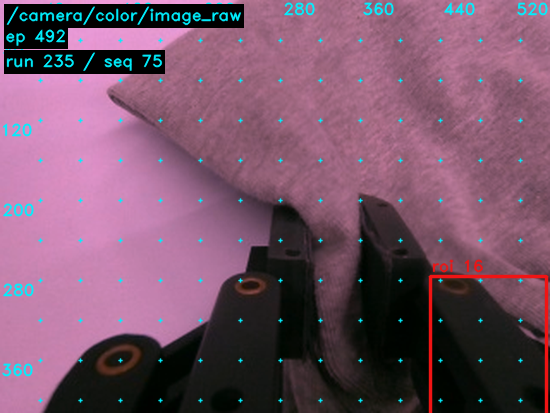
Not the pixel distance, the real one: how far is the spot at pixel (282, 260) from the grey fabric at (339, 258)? around 17 millimetres
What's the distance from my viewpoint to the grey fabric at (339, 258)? around 83 millimetres
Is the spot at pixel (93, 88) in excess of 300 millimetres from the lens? nope
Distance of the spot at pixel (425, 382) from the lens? around 65 millimetres
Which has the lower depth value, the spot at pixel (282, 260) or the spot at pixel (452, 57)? the spot at pixel (282, 260)
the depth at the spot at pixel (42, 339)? around 102 millimetres
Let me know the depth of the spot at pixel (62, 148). around 123 millimetres
